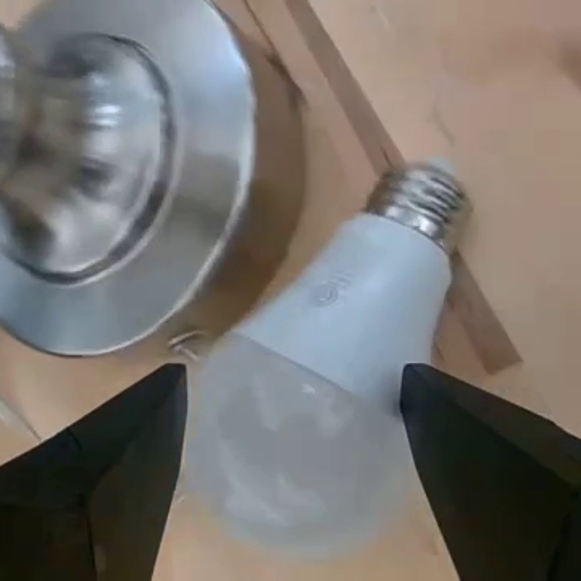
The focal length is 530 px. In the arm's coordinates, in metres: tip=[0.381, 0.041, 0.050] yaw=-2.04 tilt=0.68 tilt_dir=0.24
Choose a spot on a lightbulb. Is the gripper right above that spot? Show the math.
Lightbulb: pixel (323, 363)
Where the gripper would land: (313, 386)
Offset right in the image: about 0.003 m
Offset up in the image: about 0.006 m
Image right, in the arm's axes = (cos(yaw), sin(yaw)) = (cos(-2.04), sin(-2.04)) = (-0.452, -0.892)
Image up, in the arm's axes = (-sin(yaw), cos(yaw)) = (0.892, -0.452)
Move = offset right * image right + offset up * image up = 0.003 * (-0.452, -0.892) + 0.006 * (0.892, -0.452) = (0.004, -0.005) m
Goal = tip + move = (0.381, 0.041) + (0.004, -0.005) = (0.385, 0.036) m
Distance to move = sqrt(0.004^2 + (-0.005)^2) = 0.006 m
Lined up (within 0.02 m)? 0.006 < 0.02, so yes
